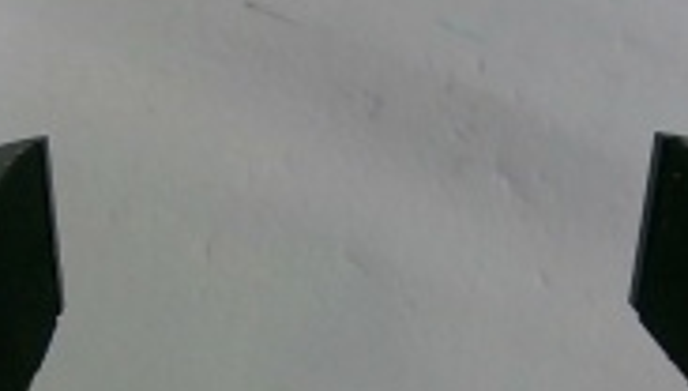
Prompt: what's the real distance the surface at (437, 257) to the surface at (231, 152)
A. 103 millimeters
B. 38 millimeters
C. 23 millimeters
D. 62 millimeters
Response: D. 62 millimeters

Prompt: what depth is the surface at (565, 148) at
A. 425 millimeters
B. 222 millimeters
C. 814 millimeters
Response: B. 222 millimeters

Prompt: Where along the depth axis is the surface at (231, 152), counting from the camera?
A. 355 millimeters
B. 222 millimeters
C. 566 millimeters
D. 139 millimeters
Response: B. 222 millimeters

Prompt: Can you measure the surface at (250, 265) to the surface at (565, 216)?
A. 157 millimeters
B. 85 millimeters
Response: B. 85 millimeters

Prompt: How much distance separates the camera from the surface at (565, 216)?
A. 104 millimeters
B. 476 millimeters
C. 222 millimeters
D. 1021 millimeters
Response: C. 222 millimeters

Prompt: At what distance from the camera does the surface at (310, 347) appear?
A. 109 millimeters
B. 224 millimeters
Response: B. 224 millimeters

